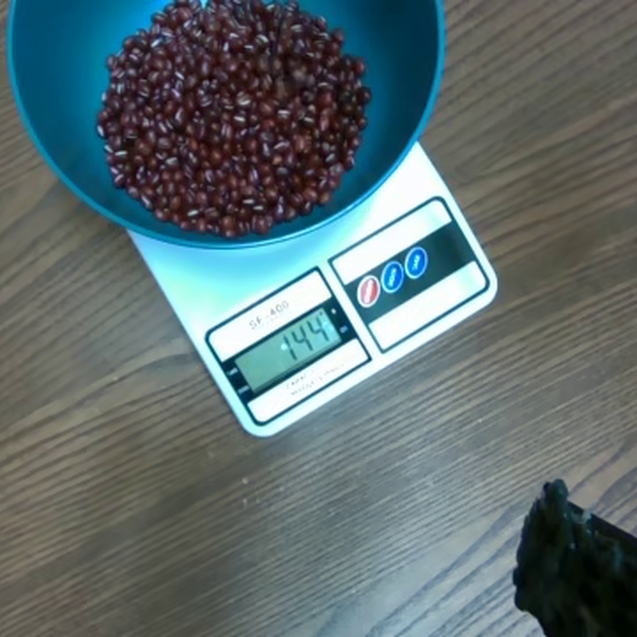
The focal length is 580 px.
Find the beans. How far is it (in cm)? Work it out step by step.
Position in the image: (229, 115)
Edges: (98, 119), (367, 119)
Apparent size = 367 - 98 = 269 px
True size ~ 12.7 cm
Distance from the camera = focal length * true size / apparent size = 580 * 12.7 / 269 = 27.4 cm
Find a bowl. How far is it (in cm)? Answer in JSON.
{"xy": [53, 107], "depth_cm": 24.0}
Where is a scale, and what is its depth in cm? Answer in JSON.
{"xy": [400, 291], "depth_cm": 29.5}
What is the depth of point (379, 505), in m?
0.302
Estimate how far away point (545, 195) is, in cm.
31.7
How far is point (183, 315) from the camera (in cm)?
29.0
